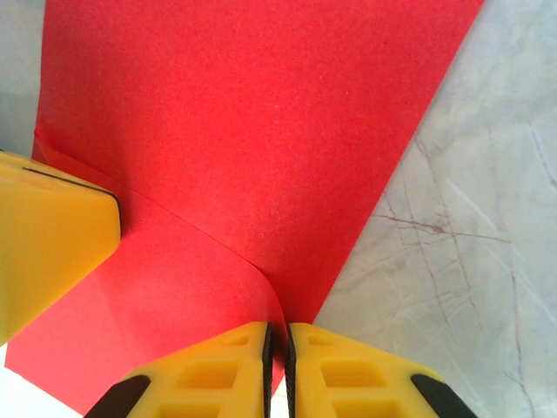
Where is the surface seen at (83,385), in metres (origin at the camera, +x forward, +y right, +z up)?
(0.122, -0.069, -0.063)

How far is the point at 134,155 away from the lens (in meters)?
0.091

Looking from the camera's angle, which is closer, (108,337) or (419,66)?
(419,66)

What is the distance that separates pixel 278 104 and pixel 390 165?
0.029 m

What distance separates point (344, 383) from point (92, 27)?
10.3 centimetres

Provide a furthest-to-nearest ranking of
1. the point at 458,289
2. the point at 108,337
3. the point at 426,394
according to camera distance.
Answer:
1. the point at 108,337
2. the point at 458,289
3. the point at 426,394

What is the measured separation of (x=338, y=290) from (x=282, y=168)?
3.4cm

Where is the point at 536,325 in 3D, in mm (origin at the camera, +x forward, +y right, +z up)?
(75, 58, -25)

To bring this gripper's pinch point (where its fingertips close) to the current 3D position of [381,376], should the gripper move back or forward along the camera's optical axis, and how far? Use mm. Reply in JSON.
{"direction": "back", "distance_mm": 29}

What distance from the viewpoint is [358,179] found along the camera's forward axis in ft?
0.253

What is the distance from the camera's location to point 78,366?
12.0 cm

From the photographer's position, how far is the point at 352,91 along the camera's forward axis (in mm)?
73

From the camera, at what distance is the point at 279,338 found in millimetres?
93

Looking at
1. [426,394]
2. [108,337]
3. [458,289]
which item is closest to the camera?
[426,394]

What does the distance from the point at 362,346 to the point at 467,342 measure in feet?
0.090

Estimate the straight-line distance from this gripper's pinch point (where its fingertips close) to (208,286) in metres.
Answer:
0.024

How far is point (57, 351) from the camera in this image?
0.121m

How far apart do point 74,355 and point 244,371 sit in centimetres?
8.8

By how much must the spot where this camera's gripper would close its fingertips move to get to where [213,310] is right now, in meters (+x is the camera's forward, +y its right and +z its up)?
(0.004, -0.019, 0.007)

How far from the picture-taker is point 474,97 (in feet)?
0.221

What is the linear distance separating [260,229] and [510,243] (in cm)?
5.6

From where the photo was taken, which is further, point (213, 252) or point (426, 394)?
point (213, 252)

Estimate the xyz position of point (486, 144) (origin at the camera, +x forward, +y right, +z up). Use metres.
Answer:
(0.069, 0.043, 0.013)

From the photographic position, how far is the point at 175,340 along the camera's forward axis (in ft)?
0.341

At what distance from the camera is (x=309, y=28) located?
0.236 ft

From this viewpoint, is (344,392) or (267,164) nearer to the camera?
(344,392)

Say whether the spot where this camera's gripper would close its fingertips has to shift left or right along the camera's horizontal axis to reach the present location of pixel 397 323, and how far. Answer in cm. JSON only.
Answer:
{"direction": "right", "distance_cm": 2.9}
